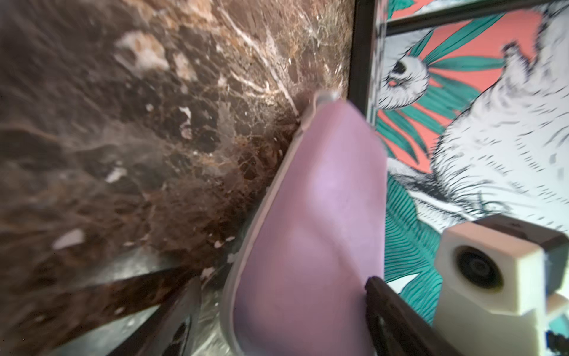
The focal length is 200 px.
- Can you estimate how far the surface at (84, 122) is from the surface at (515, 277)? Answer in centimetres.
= 17.4
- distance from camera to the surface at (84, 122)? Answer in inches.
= 2.3
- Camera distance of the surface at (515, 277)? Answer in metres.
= 0.089
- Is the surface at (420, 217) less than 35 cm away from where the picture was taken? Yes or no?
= no
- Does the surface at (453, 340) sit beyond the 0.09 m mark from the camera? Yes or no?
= yes
